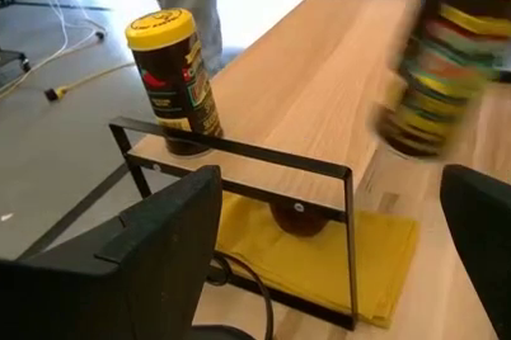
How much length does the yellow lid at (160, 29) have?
about 4.6 cm
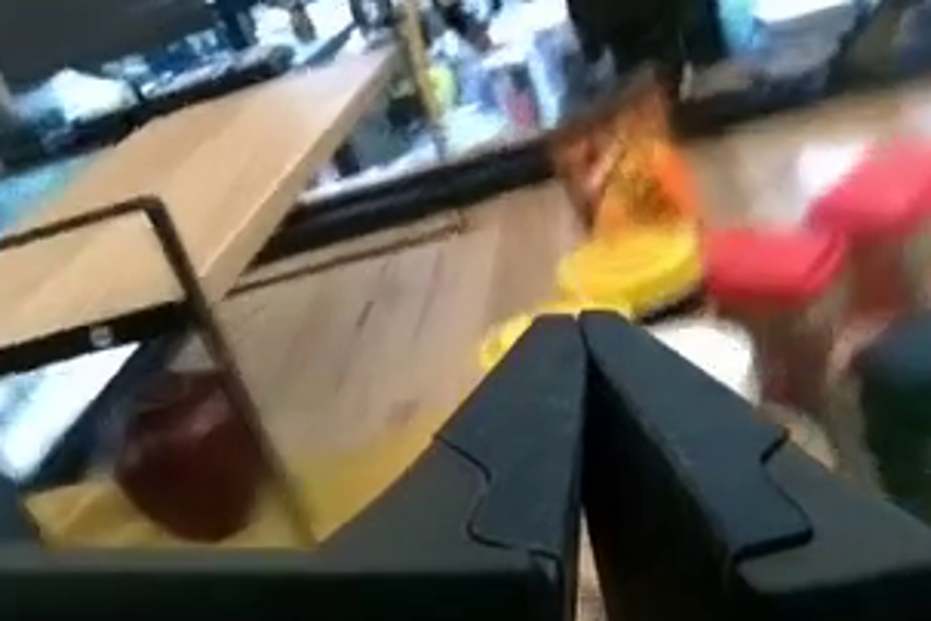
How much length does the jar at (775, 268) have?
about 6.1 cm
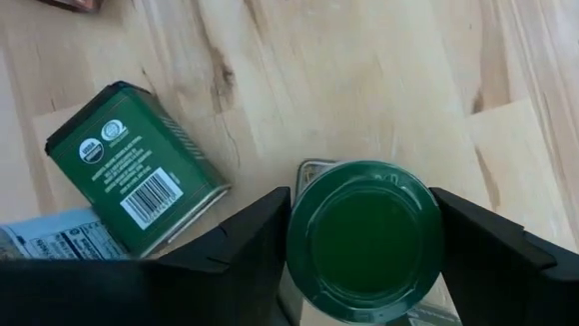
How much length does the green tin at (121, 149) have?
about 8.4 cm
